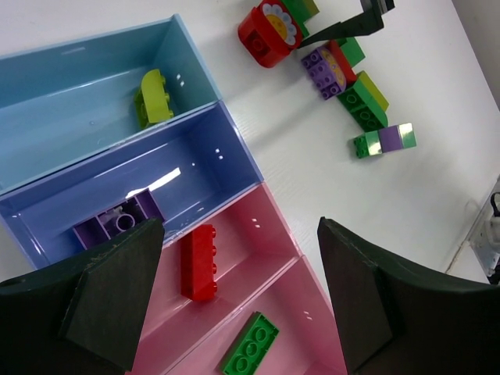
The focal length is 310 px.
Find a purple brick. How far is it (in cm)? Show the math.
Pixel: (391, 142)
Edge pixels: (387, 127), (393, 150)
Apparent size = sqrt((393 - 387)^2 + (150 - 127)^2) = 24 px
Physical size: about 3.0 cm
Depth = focal length * physical size / apparent size = 310 * 3.0 / 24 = 38.8 cm
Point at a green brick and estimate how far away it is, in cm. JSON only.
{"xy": [244, 357], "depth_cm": 29.1}
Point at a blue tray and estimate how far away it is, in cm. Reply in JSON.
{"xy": [195, 163], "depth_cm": 30.4}
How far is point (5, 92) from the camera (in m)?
0.22
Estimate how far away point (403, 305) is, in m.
0.07
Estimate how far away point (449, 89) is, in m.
0.58
